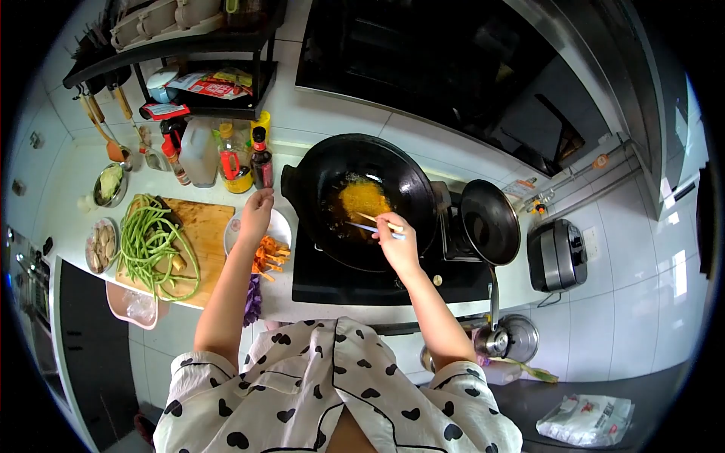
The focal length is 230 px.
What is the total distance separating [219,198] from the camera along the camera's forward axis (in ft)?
2.005

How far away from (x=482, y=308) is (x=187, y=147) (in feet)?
3.489

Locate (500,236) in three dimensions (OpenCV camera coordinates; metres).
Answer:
(0.543, 0.062, 0.756)

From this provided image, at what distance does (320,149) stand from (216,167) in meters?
0.327

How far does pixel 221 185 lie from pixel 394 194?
20.94 inches

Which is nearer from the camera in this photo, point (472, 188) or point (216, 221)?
point (216, 221)

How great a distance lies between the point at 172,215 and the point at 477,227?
3.264 ft

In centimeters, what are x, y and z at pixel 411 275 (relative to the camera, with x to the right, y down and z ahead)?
(9.5, 9.7, 38.9)

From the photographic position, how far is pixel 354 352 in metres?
0.347

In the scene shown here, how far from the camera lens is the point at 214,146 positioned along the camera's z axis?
1.775 feet

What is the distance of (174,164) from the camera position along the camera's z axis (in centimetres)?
52.9

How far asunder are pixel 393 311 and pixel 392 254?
33.3 centimetres

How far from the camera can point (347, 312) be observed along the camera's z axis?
609mm

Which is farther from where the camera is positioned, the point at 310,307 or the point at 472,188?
the point at 472,188

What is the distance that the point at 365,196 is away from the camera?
2.089 feet

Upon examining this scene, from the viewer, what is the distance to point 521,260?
0.902 m

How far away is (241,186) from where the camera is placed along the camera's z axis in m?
0.612

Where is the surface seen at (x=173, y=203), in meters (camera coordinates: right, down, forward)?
(-0.550, -0.051, 0.532)

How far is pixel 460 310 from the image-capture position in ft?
2.366

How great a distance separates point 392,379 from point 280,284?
0.411m
